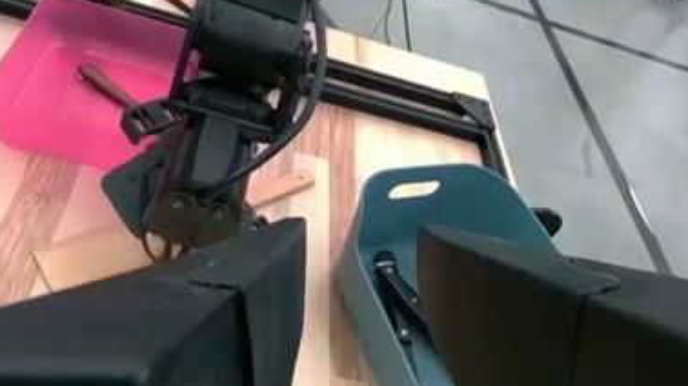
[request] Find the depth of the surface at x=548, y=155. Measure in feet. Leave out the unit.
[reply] 8.4
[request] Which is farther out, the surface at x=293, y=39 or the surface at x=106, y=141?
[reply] surface at x=106, y=141
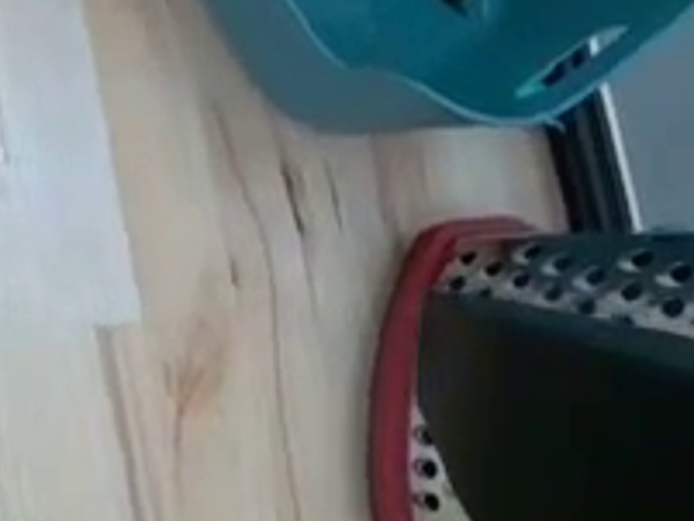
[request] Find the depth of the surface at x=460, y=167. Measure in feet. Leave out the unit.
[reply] 1.8
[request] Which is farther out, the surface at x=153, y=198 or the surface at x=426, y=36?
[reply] surface at x=426, y=36
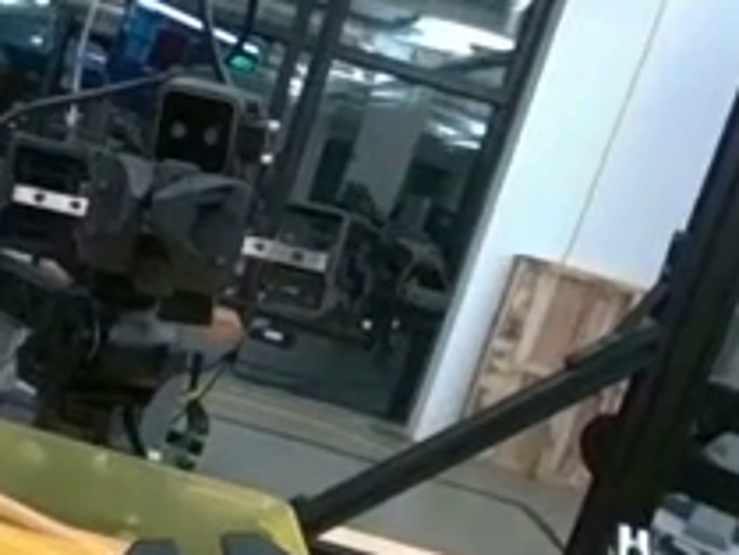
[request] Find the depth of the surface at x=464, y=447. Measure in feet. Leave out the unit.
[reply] 2.6
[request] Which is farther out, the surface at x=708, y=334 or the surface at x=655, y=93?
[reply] surface at x=655, y=93
